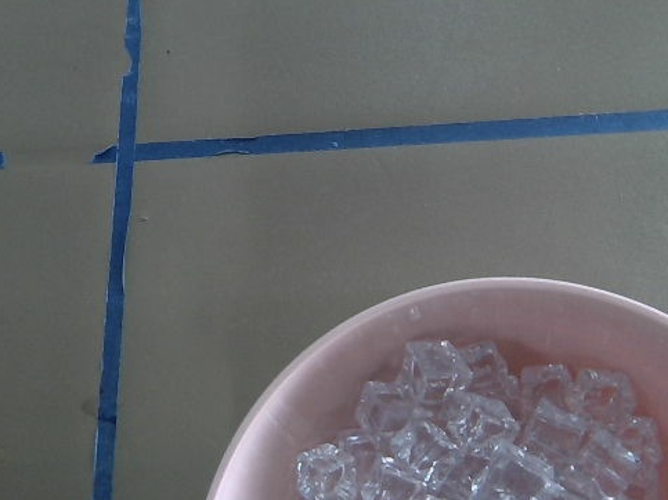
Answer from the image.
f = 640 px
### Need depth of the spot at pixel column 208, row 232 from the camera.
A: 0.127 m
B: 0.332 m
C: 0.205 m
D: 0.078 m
B

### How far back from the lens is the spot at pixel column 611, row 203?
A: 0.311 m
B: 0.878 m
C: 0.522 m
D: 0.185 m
A

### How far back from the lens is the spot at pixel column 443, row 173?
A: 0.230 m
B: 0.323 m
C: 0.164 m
B

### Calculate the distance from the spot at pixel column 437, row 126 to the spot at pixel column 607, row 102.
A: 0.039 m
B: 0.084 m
B

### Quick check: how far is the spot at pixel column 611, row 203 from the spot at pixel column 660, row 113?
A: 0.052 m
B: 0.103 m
A

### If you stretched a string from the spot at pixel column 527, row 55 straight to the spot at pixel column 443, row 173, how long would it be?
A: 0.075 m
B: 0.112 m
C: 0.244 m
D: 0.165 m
A

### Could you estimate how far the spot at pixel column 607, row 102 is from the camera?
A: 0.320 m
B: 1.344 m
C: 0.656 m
A

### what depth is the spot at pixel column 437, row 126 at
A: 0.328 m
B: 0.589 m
A

